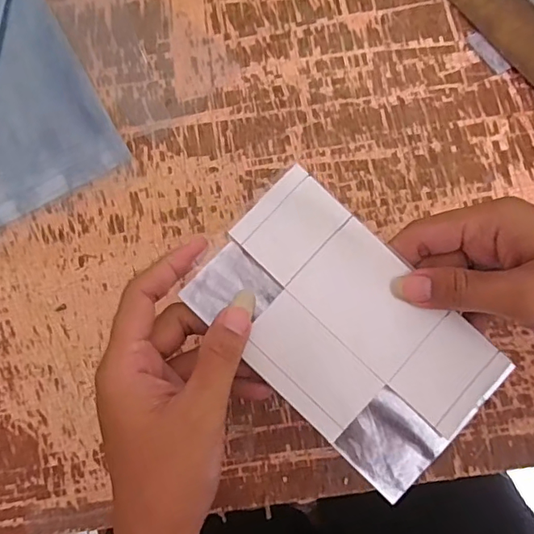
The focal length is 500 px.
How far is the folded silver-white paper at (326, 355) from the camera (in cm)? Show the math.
Edges: (230, 228), (456, 437)
Physical size ≈ 17.8 cm
Size in pixels = √((456 − 230)² + (437 − 228)²) = 308 px
Depth = focal length × physical size ÷ size in pixels = 500 × 17.8 ÷ 308 = 28.9 cm
